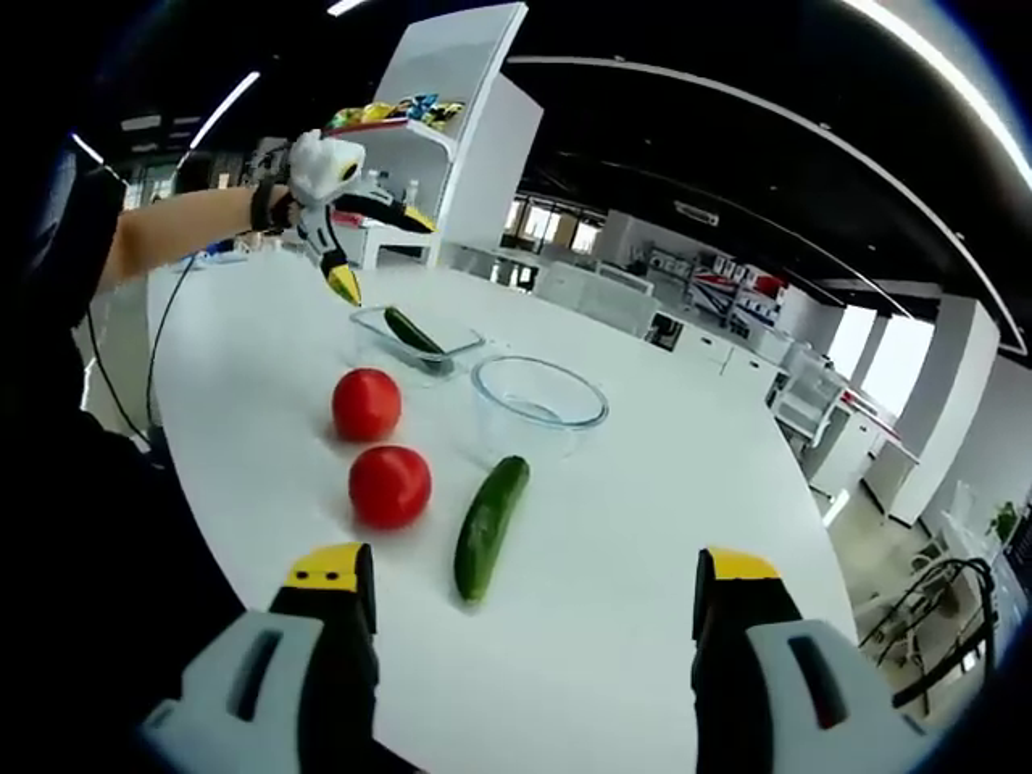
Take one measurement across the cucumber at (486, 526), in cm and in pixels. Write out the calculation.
Real size ≈ 3.2 cm
Edge pixels: (464, 518), (504, 533)
Size in pixels = √((504 - 464)² + (533 - 518)²) = 43 px
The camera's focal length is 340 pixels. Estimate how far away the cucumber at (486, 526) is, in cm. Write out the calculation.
Depth = focal length × real size / size in pixels = 340 × 3.2 / 43 = 25.3 cm
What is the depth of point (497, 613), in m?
0.199
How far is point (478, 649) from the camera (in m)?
0.170
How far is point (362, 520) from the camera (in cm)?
23.2
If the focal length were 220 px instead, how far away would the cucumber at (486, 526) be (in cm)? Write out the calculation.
Depth = focal length × real size / size in pixels = 220 × 3.2 / 43 = 16.4 cm
